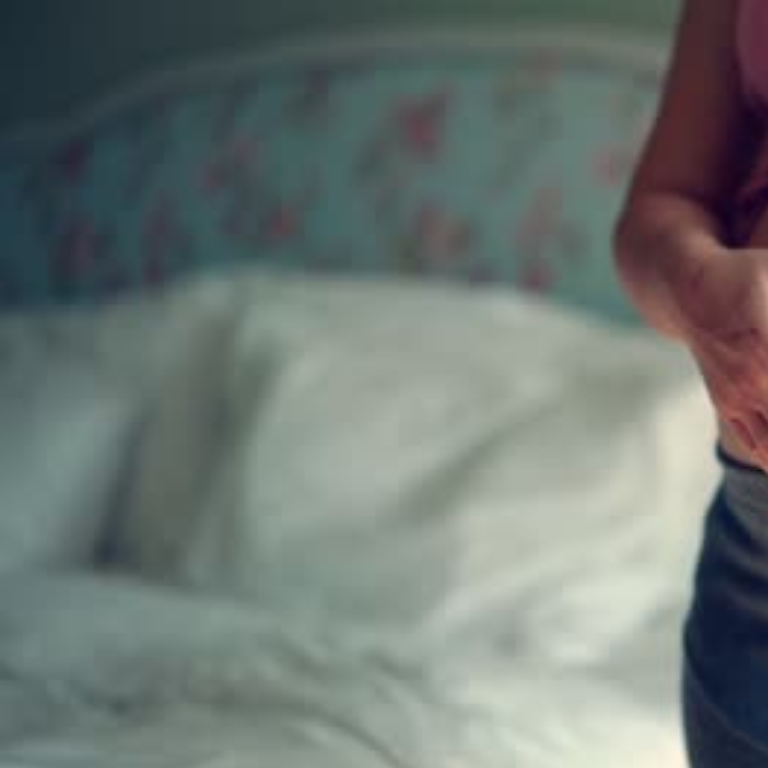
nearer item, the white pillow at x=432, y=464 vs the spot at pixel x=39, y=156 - the white pillow at x=432, y=464
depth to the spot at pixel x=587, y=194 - 2.81 m
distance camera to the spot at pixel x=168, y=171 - 3.08 m
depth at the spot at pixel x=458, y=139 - 2.91 m
